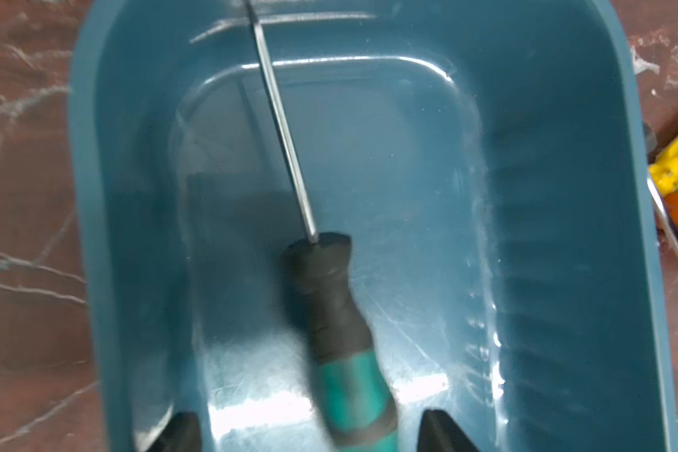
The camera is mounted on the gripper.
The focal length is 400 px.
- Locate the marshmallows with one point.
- I can't spot any marshmallows.
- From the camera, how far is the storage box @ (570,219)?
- 149 mm
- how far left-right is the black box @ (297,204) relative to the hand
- I don't see the black box anywhere in the frame.
